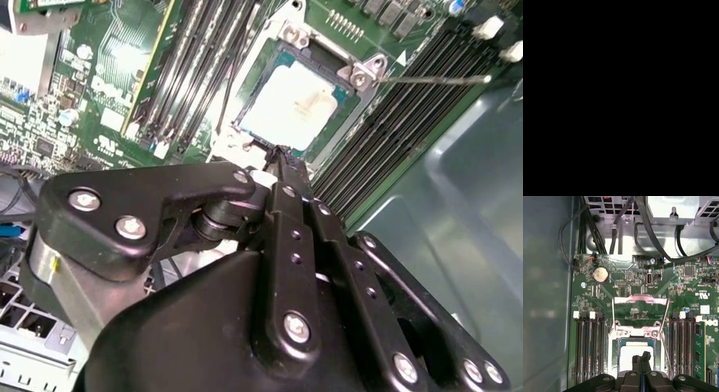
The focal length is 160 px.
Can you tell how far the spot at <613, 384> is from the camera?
~9.6 centimetres.
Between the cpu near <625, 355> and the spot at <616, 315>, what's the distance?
~5.4 centimetres.
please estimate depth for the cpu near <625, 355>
~21.0 centimetres.
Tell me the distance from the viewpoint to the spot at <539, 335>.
~15.3 centimetres.
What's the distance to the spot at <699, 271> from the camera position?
~22.4 centimetres.
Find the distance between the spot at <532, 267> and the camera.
~14.2 centimetres.
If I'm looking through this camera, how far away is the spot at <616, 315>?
~22.4 centimetres.
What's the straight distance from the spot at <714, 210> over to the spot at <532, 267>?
~23.9 centimetres.
